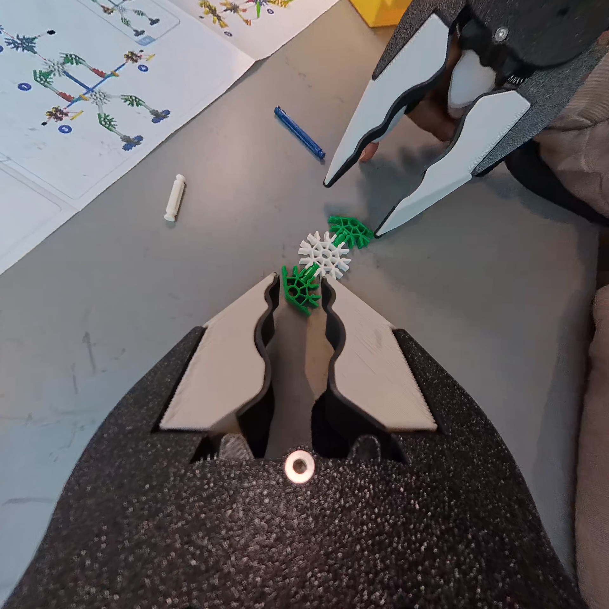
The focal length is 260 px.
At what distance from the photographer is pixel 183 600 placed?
37 millimetres

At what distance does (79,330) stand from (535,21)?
11.18 inches

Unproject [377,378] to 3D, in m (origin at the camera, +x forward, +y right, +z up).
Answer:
(0.076, 0.022, -0.022)

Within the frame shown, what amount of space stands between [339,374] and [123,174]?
0.617 feet

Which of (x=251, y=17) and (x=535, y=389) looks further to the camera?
(x=251, y=17)

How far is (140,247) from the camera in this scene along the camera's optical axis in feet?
0.513

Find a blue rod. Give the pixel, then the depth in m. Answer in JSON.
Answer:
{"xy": [299, 133], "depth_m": 0.208}

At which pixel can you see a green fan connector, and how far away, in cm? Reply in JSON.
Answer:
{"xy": [300, 291], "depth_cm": 17.2}

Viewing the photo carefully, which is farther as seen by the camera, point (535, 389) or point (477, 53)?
point (535, 389)

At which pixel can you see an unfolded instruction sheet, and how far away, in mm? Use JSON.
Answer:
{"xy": [66, 99], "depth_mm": 169}

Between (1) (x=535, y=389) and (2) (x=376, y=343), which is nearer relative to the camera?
(2) (x=376, y=343)

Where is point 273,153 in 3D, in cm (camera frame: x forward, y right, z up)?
(20.1, -2.4, 11.9)

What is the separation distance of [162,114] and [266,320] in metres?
0.188

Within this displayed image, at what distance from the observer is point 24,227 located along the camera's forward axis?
0.143 meters

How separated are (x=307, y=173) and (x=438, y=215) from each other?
12.2cm

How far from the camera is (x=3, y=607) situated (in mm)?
41

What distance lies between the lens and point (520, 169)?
26.9 cm

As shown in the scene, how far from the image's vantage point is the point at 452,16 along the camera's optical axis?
0.461ft

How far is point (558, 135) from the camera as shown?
0.221 meters

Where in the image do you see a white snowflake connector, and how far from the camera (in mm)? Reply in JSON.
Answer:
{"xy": [324, 255], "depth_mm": 188}

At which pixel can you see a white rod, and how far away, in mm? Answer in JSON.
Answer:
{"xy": [175, 197], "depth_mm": 166}

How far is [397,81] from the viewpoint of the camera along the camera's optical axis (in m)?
0.155
